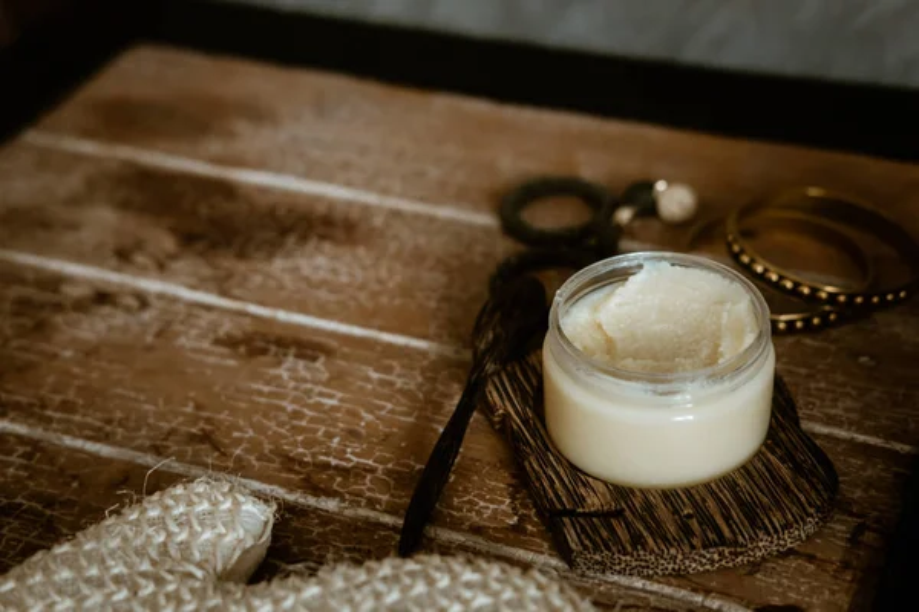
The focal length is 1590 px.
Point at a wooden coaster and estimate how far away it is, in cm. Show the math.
Position in the image: (667, 516)
Edge pixels: (523, 467), (823, 519)
Size in pixels = sqrt((823 - 523)^2 + (519 - 467)^2) = 304 px
True size ≈ 9.3 cm
Depth = focal length * true size / size in pixels = 1590 * 9.3 / 304 = 48.6 cm
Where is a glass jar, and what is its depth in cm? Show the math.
Position in the image: (656, 403)
Edge pixels: (542, 369), (766, 421)
Size in pixels = sqrt((766 - 542)^2 + (421 - 369)^2) = 230 px
True size ≈ 6.9 cm
Depth = focal length * true size / size in pixels = 1590 * 6.9 / 230 = 47.7 cm
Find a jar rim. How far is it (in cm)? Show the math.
Position in the image: (663, 377)
Edge pixels: (552, 305), (771, 337)
Size in pixels = sqrt((771 - 552)^2 + (337 - 305)^2) = 221 px
True size ≈ 6.6 cm
Depth = focal length * true size / size in pixels = 1590 * 6.6 / 221 = 47.5 cm
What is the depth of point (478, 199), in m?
0.66
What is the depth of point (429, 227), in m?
0.64
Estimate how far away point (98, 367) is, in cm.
57.0
